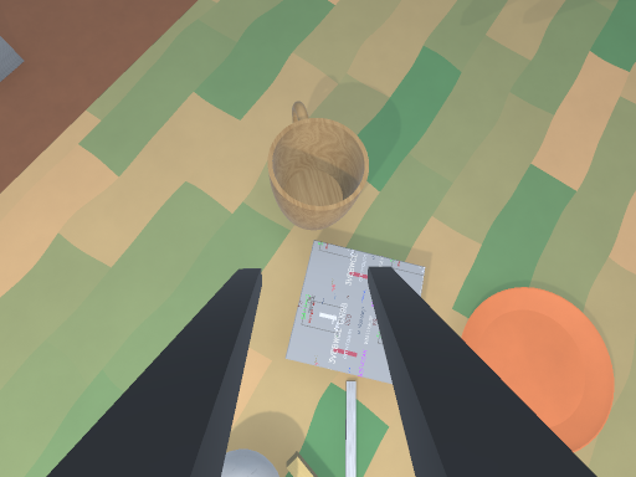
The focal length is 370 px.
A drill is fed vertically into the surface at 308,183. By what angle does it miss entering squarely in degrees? 0
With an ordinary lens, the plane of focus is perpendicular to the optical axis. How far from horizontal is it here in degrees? 16
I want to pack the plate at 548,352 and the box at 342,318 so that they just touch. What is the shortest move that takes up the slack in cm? 4.7
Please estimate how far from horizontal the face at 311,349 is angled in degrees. 0
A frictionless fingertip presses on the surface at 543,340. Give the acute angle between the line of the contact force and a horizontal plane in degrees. 90
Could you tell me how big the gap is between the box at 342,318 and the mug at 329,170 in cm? 1.2
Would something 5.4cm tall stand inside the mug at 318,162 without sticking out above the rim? yes
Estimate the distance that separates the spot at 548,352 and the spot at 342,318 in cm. 20.7
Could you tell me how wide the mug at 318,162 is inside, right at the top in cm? 7.7
